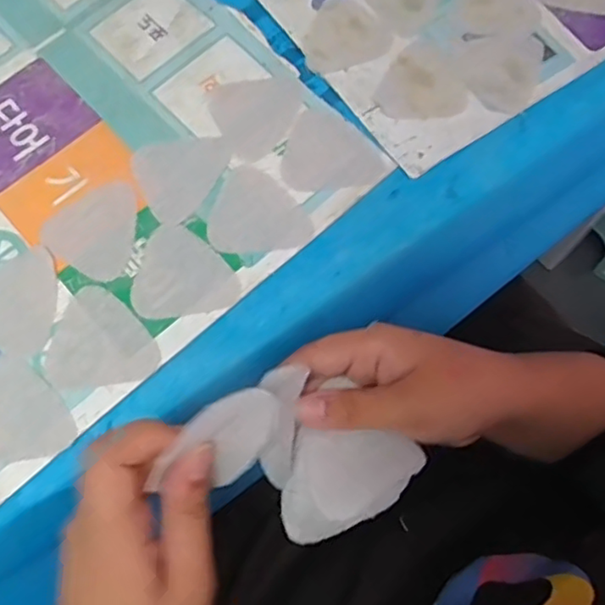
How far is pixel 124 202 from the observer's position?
1.245ft

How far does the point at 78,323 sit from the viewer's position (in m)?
0.349

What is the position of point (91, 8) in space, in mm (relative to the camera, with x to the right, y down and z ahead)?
(-149, -207, 433)

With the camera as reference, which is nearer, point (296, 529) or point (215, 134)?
point (296, 529)

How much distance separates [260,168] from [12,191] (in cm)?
15.6

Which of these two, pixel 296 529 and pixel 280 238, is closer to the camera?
pixel 296 529

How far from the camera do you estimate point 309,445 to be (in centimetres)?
29.8

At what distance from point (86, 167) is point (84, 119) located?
38mm

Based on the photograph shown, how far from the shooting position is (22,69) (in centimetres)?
41.8

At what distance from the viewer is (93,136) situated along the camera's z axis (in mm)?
398

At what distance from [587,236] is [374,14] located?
794mm

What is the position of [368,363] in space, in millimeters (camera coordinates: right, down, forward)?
(32, 30, 300)

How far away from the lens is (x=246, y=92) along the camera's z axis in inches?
16.07

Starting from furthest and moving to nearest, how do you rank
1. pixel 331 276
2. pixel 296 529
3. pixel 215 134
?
pixel 215 134, pixel 331 276, pixel 296 529

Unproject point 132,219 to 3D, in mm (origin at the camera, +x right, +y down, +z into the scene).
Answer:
(-104, -51, 376)

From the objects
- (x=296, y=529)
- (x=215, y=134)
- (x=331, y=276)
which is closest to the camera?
(x=296, y=529)

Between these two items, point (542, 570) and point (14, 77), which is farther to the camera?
point (14, 77)

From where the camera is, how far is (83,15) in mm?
430

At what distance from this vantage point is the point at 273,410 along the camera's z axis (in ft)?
0.864

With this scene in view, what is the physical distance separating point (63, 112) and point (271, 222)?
16.2 cm

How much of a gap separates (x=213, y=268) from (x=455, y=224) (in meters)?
0.149

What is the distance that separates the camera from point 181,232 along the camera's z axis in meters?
0.371

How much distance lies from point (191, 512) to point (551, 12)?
397 mm
